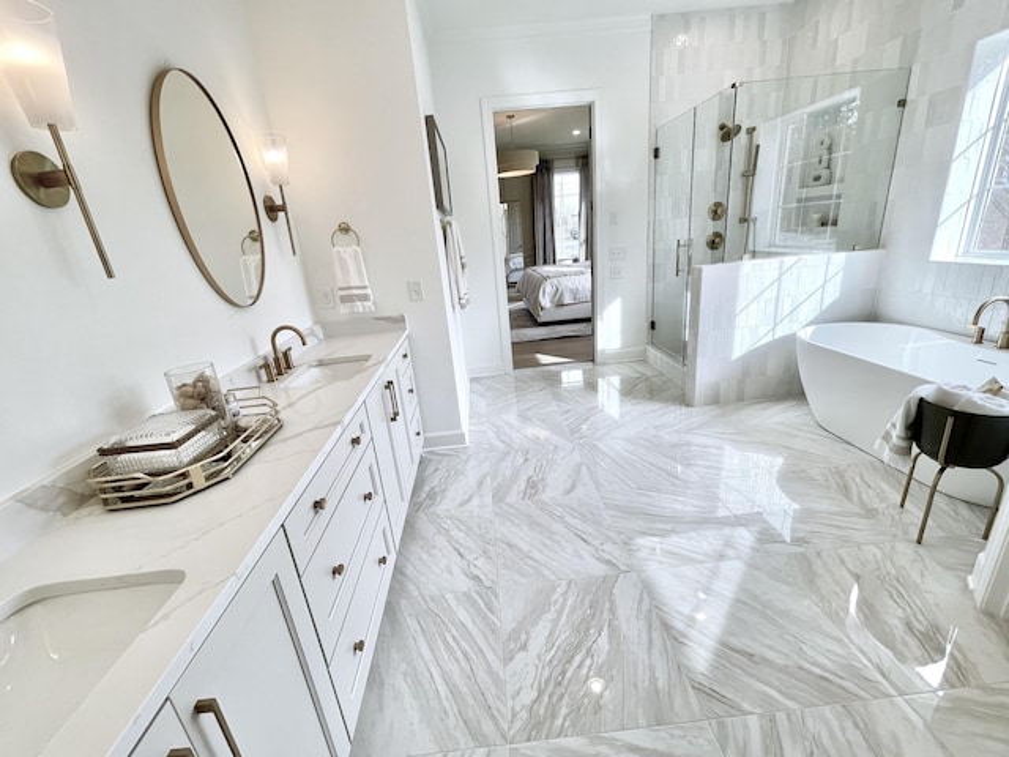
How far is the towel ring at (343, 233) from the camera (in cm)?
244.7
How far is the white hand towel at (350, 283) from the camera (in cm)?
240.8
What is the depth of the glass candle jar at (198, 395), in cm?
128.0
